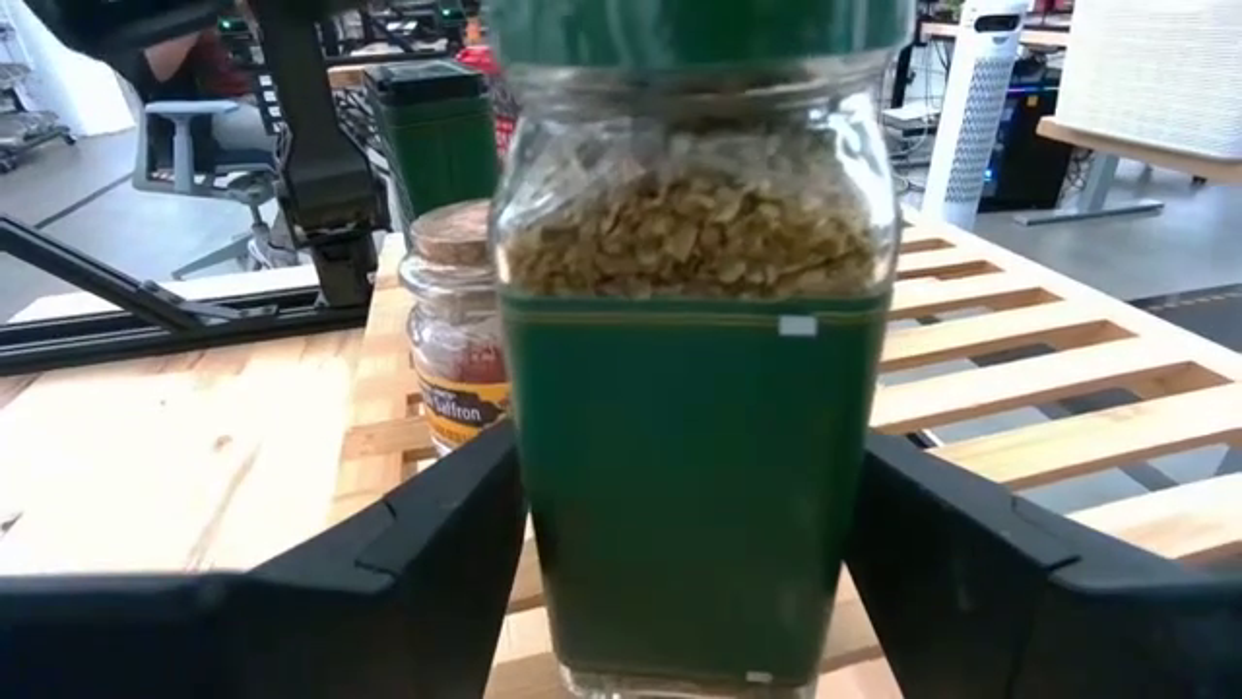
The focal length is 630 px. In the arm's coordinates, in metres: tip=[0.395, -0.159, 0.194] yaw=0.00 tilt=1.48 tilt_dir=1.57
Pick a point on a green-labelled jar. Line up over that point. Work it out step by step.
Green-labelled jar: pixel (695, 206)
Going straight down, the gripper lands: below the picture
Offset right in the picture ≈ -0.001 m
Offset up in the picture ≈ -0.025 m (measured in the arm's xy plane; from this camera angle, the point appears above the landing spot)
Picture right, in the arm's axes = (cos(yaw), sin(yaw)) = (cos(0.00), sin(0.00)) = (1.000, 0.000)
Picture up, in the arm's axes = (-sin(yaw), cos(yaw)) = (0.000, 1.000)
Move = offset right · picture right + offset up · picture up = -0.001 · (1.000, 0.000) + (-0.025) · (0.000, 1.000) = (-0.001, -0.025) m
Target = tip + move = (0.395, -0.159) + (-0.001, -0.025) = (0.394, -0.184) m
Distance to move = √((-0.001)² + (-0.025)²) = 0.025 m
Lined up to begin with (within 0.02 m)? 0.025 ≥ 0.02, so no
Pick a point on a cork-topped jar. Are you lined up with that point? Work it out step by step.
Cork-topped jar: pixel (447, 265)
Going straight down, the gripper lands: below the picture
Offset right in the picture ≈ -0.045 m
Offset up in the picture ≈ 0.039 m
Picture right, in the arm's axes = (cos(yaw), sin(yaw)) = (cos(0.00), sin(0.00)) = (1.000, 0.000)
Picture up, in the arm's axes = (-sin(yaw), cos(yaw)) = (0.000, 1.000)
Move = offset right · picture right + offset up · picture up = -0.045 · (1.000, 0.000) + 0.039 · (0.000, 1.000) = (-0.045, 0.039) m
Target = tip + move = (0.395, -0.159) + (-0.045, 0.039) = (0.350, -0.120) m
Distance to move = √((-0.045)² + 0.039²) = 0.060 m
Lined up (within 0.02 m)? 0.060 ≥ 0.02, so no
